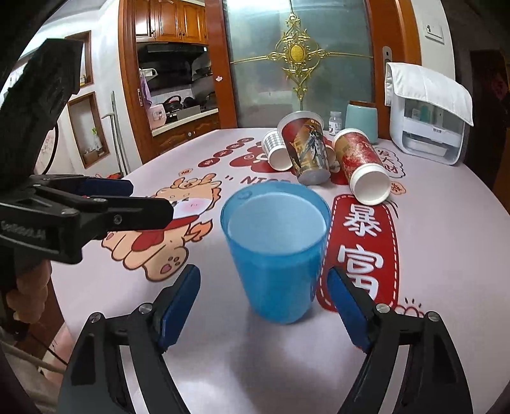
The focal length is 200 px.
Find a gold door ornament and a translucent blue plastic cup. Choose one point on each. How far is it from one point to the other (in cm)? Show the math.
Gold door ornament: at (302, 53), depth ~ 54.8 cm
Translucent blue plastic cup: at (275, 224), depth ~ 11.5 cm
Gap across the image ~ 65.8 cm
Depth gap = 54.8 - 11.5 = 43.3 cm
Straight-line distance = sqrt(gap across the image**2 + depth gap**2) = sqrt(65.8**2 + 43.3**2) = 78.8 cm
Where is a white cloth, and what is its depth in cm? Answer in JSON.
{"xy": [401, 85], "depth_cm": 33.9}
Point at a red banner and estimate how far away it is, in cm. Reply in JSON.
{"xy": [362, 239], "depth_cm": 22.2}
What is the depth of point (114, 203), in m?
0.080
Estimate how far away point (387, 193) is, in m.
0.255
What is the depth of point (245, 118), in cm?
83.1
